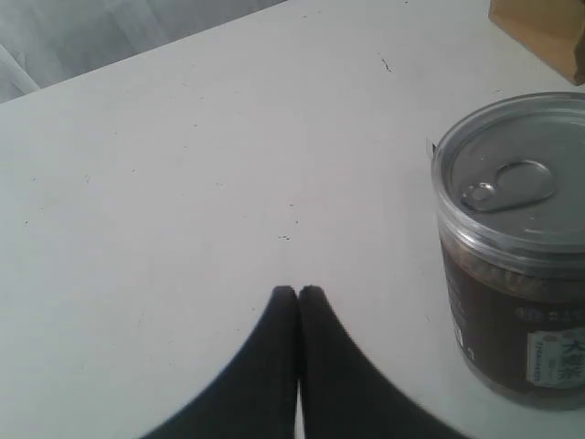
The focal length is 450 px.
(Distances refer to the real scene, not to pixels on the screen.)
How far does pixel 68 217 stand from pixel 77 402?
0.202m

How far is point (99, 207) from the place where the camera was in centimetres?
42.9

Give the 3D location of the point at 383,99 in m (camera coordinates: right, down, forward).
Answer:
(0.084, -0.091, 0.411)

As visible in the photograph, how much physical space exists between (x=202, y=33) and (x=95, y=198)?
35.1cm

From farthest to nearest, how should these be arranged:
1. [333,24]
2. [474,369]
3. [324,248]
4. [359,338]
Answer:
[333,24] > [324,248] > [359,338] > [474,369]

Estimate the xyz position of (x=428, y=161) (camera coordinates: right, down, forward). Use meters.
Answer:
(0.102, -0.028, 0.336)

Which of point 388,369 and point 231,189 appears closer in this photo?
point 388,369

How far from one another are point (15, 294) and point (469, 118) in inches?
14.65

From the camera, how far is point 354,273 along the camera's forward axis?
0.936 feet

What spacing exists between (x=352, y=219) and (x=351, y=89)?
0.173 meters

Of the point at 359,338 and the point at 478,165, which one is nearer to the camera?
the point at 478,165

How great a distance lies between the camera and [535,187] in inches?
5.83

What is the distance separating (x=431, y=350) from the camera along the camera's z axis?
237mm

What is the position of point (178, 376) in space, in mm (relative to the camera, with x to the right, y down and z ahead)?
(-68, 107, 273)

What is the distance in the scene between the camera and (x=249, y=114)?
1.529ft

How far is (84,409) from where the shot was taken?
277 mm

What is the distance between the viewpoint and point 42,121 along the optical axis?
2.045 feet

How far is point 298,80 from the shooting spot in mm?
485

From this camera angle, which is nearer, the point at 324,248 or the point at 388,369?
the point at 388,369

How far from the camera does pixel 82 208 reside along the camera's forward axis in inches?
17.15

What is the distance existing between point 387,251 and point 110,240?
237mm

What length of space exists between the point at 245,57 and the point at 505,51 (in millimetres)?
304

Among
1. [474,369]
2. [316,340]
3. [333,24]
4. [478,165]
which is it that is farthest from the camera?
[333,24]
